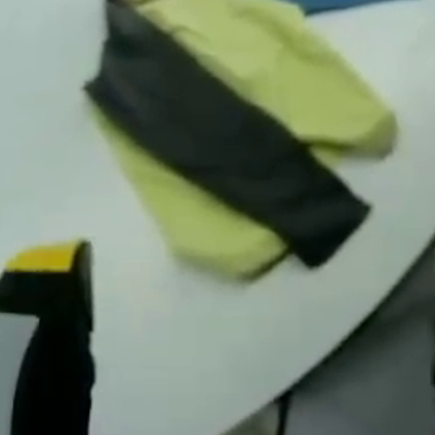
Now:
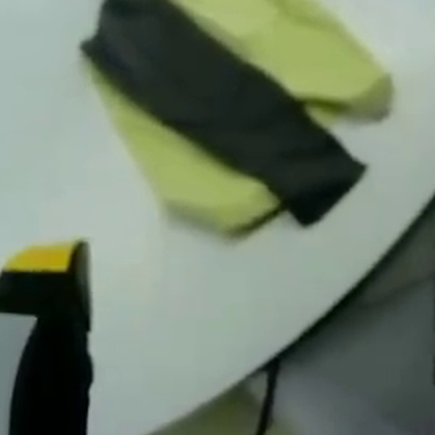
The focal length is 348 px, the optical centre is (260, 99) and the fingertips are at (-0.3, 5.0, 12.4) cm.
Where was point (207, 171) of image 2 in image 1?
[216, 219]
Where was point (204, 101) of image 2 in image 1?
[210, 146]
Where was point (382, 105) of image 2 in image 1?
[386, 143]
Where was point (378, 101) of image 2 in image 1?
[383, 140]
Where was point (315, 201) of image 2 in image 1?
[321, 243]
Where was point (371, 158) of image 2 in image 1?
[376, 198]
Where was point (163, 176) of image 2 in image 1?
[173, 226]
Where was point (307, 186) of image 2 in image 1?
[313, 229]
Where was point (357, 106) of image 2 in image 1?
[362, 146]
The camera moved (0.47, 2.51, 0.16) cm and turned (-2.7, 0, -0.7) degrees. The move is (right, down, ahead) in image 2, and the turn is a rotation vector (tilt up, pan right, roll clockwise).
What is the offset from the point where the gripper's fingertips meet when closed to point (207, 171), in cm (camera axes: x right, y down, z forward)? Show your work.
Same point in image 1: (216, 219)
Lens distortion: too large to triangulate
Estimated depth ≈ 27.0 cm
Right of the camera ≈ -4.2 cm
Down from the camera ≈ 5.8 cm
Offset = (right, down, depth) − fingertips = (-4.2, 5.8, 27.0) − (-0.3, 5.0, 12.4) = (-3.9, 0.8, 14.6) cm
Is that point where the fingertips would close? no
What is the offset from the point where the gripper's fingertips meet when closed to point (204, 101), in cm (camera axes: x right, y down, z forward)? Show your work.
Same point in image 1: (210, 146)
Lens distortion: small
Corrected for the turn = (210, 146) rotated by (2.7, 0, 0.7) degrees = (210, 129)
Shift in y = 129 − 101 = 28 px
Pixels from centre = 129 − 99 = 30 px
Depth = (focal length × move down − pixels from centre × move ahead) / shift = (348 × 2.51 − 30 × 0.16) / 28 = (873.48 − 4.8) / 28 = 868.68 / 28 = 31.0 cm
Right of the camera = (x − centre x) × depth / focal length = (204 − 260) × 31.0 / 348 = -5.0 cm
Down from the camera = (y − centre y) × depth / focal length = (101 − 99) × 31.0 / 348 = 0.2 cm
Offset = (right, down, depth) − fingertips = (-5.0, 0.2, 31.0) − (-0.3, 5.0, 12.4) = (-4.7, -4.8, 18.6) cm
Is that point where the fingertips would close? no
